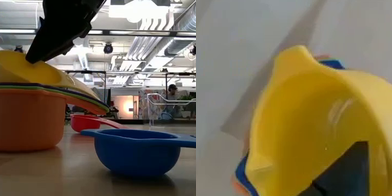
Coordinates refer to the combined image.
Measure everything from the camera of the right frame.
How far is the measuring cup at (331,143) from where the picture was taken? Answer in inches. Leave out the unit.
5.7
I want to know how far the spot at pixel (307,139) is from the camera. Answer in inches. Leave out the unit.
5.8
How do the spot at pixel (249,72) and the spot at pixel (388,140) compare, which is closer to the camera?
spot at pixel (388,140)
